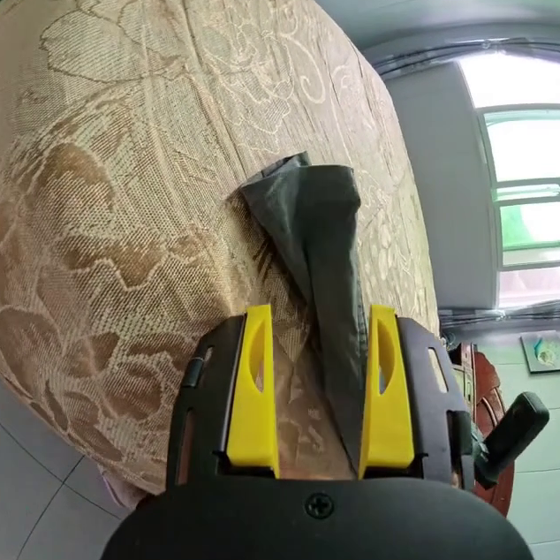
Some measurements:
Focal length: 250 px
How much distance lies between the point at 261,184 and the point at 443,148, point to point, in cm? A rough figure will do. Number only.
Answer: 245
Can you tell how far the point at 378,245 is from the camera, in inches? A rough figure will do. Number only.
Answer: 20
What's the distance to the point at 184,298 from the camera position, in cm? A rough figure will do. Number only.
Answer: 15
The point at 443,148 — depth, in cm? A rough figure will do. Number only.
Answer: 180
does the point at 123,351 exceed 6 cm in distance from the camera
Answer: yep
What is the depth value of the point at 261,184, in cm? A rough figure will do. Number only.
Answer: 20
